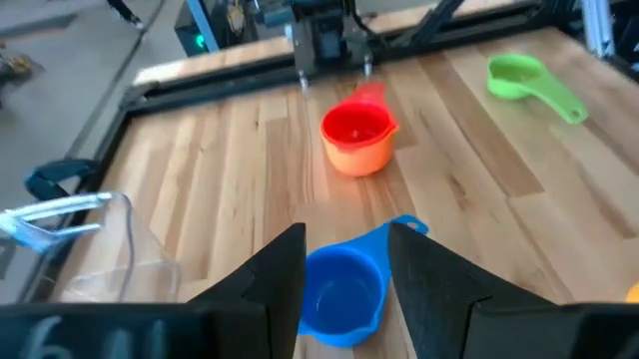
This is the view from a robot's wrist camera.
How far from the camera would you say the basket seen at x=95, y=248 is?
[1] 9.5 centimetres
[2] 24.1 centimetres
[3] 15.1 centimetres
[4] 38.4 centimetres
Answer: [4]
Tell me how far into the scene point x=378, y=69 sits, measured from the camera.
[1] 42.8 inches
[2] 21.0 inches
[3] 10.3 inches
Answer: [2]
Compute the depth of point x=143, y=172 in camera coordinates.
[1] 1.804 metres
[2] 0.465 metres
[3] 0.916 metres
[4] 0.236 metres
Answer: [2]
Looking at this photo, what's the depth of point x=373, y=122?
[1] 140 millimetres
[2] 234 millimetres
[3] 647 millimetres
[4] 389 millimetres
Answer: [4]
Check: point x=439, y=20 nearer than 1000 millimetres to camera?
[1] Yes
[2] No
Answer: [1]
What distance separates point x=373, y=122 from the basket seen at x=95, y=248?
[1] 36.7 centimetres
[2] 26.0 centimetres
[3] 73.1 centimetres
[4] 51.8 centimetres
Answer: [1]
